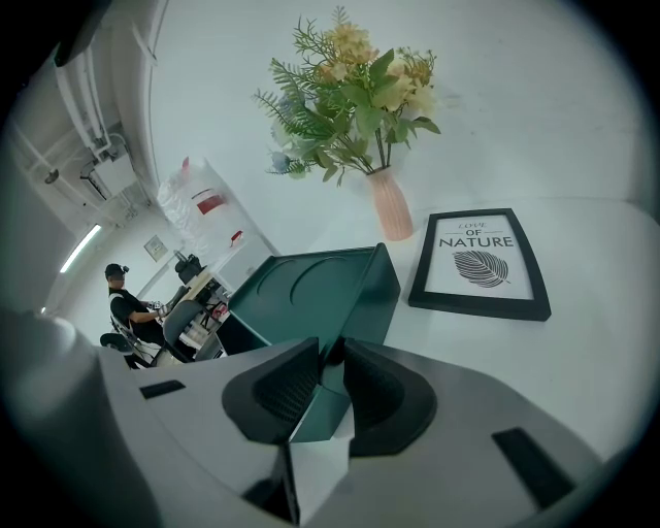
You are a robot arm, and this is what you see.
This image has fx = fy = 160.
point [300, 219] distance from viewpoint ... 53.8 cm
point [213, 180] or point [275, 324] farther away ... point [213, 180]
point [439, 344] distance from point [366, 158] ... 27.3 cm
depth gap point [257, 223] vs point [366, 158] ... 48.9 cm
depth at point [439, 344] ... 12.4 cm
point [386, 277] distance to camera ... 15.8 cm
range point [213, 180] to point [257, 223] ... 31.2 cm
